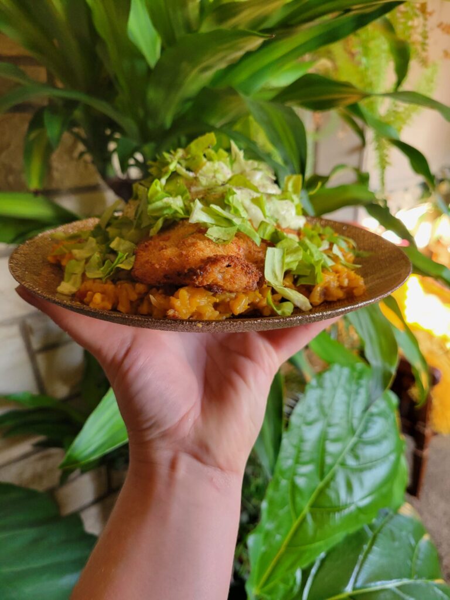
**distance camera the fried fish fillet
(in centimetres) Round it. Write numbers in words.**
twenty-eight centimetres

